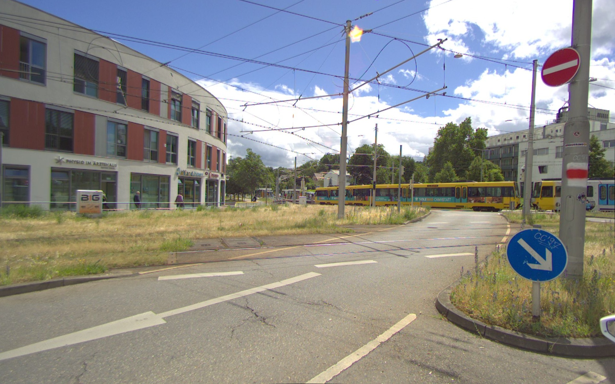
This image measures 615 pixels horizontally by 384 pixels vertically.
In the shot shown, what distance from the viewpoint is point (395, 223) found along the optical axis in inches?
611

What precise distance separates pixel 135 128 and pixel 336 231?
21.7 meters

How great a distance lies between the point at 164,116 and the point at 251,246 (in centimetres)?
2471

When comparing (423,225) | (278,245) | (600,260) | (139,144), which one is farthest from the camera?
(139,144)

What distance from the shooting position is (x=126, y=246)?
8.21 m

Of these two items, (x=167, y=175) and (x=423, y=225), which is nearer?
(x=423, y=225)

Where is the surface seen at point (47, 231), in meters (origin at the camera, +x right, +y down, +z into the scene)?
(-8.76, 1.20, 10.54)

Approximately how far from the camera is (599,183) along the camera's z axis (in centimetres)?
3260

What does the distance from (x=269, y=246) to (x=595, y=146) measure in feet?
235

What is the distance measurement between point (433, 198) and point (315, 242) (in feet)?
119

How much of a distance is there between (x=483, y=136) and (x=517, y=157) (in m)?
9.02

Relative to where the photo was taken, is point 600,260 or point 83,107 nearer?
point 600,260

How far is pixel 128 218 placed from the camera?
48.8 feet

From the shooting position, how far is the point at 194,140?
33.5 m

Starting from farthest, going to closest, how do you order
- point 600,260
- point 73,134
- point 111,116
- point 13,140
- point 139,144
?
1. point 139,144
2. point 111,116
3. point 73,134
4. point 13,140
5. point 600,260

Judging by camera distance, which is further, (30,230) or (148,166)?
(148,166)

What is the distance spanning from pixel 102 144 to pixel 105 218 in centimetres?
1083

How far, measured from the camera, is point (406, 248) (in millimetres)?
8656

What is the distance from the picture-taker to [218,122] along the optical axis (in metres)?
40.8

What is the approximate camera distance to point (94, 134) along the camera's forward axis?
23.0m

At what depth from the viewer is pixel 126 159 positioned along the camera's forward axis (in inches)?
993

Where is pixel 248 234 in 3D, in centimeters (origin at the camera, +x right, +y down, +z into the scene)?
(-218, 135, 1113)

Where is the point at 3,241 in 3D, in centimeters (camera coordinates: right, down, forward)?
(-839, 124, 864)
